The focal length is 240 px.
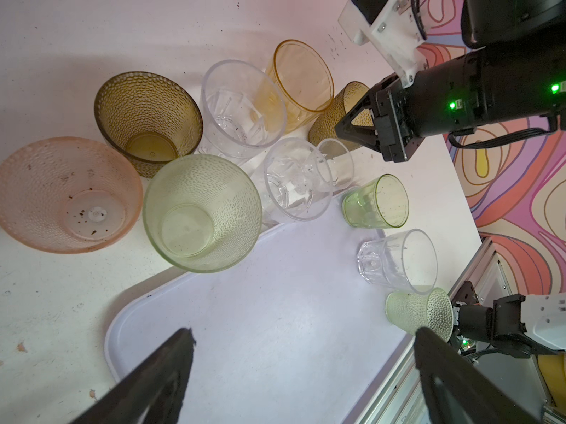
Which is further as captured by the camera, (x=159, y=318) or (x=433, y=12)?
(x=433, y=12)

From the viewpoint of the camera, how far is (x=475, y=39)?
0.154 meters

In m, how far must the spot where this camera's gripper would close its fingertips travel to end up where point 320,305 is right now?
0.251

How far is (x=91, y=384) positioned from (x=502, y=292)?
86.7cm

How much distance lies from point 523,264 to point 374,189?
61.1 cm

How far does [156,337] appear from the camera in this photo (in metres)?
0.239

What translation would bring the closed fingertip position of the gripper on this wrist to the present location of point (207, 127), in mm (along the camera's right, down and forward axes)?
(-75, -121, 126)

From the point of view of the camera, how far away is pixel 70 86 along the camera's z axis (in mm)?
244

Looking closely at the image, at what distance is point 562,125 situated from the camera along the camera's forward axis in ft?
0.500

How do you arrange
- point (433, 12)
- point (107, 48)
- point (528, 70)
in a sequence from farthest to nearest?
1. point (433, 12)
2. point (107, 48)
3. point (528, 70)

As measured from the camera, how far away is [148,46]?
0.283 m

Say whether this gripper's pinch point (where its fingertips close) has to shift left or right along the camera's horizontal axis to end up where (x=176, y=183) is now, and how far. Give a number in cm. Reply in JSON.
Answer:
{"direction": "left", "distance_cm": 8.7}

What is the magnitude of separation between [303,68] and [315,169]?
0.127 meters

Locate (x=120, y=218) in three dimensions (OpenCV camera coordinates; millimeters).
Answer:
(-153, 6, 240)

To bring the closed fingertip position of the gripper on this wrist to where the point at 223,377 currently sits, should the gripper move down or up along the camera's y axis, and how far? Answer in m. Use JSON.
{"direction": "down", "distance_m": 0.114}

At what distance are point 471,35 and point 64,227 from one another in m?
0.351

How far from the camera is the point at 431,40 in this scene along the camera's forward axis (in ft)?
1.971

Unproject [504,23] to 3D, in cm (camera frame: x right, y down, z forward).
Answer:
(14.0, -11.1, 13.6)

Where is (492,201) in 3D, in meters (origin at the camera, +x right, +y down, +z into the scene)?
(0.572, -0.028, 0.596)

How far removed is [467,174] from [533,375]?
22.44 inches

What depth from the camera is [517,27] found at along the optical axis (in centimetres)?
13.3

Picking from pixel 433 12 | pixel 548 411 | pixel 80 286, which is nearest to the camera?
pixel 80 286

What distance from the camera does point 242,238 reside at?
0.204 meters

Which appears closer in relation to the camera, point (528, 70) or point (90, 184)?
point (528, 70)

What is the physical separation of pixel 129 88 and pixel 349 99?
0.232 metres

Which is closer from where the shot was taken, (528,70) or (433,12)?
(528,70)

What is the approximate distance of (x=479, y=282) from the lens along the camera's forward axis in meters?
0.552
